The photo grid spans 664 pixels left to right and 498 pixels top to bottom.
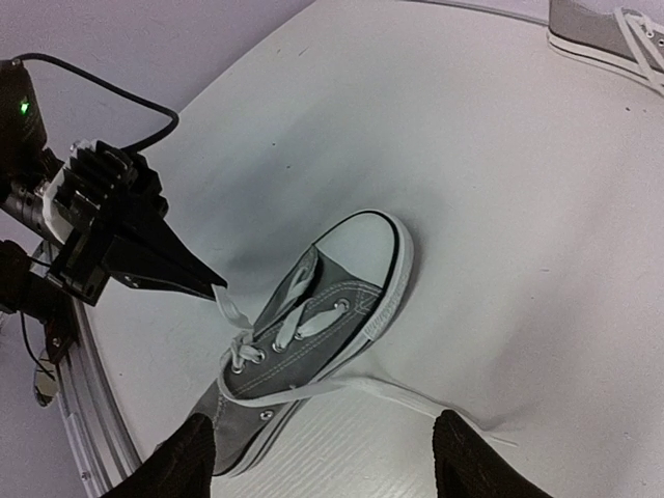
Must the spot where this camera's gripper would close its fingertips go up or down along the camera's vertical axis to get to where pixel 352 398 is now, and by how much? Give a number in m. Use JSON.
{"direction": "down", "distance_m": 0.058}

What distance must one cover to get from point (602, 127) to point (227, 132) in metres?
0.47

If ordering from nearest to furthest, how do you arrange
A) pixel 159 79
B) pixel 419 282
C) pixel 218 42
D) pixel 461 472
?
1. pixel 461 472
2. pixel 419 282
3. pixel 159 79
4. pixel 218 42

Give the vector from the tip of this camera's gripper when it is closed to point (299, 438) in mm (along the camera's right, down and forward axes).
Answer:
(-21, 92, 152)

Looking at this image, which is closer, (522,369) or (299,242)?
(522,369)

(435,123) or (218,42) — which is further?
(218,42)

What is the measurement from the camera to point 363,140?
0.36 m

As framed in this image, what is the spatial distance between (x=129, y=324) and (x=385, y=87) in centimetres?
41.7

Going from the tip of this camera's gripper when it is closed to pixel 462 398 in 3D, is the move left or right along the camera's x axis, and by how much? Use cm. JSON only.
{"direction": "right", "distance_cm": 9.1}

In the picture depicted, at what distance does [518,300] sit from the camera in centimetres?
23.1

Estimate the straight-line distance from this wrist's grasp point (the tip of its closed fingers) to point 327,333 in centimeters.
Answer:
13.4

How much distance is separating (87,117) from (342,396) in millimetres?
599

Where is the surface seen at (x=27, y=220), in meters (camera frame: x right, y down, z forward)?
(-0.209, -0.021, 0.191)

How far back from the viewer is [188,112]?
1.882 feet

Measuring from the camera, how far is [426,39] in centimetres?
41.9

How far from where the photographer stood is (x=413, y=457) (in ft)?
0.69

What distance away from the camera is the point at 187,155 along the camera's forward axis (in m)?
0.50

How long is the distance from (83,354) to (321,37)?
1.944 ft

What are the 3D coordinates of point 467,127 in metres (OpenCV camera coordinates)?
(0.142, -0.121, 0.321)

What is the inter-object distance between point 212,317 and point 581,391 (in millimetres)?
319

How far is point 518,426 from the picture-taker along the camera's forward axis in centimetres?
19.1

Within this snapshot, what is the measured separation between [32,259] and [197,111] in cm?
36.4

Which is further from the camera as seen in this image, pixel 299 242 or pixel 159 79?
pixel 159 79

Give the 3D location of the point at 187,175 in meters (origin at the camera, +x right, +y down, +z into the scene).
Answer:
(-0.192, -0.103, 0.468)

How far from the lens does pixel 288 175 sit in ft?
1.25

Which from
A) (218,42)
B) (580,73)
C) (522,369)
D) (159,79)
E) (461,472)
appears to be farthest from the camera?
(218,42)

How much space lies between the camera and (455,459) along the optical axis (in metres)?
0.07
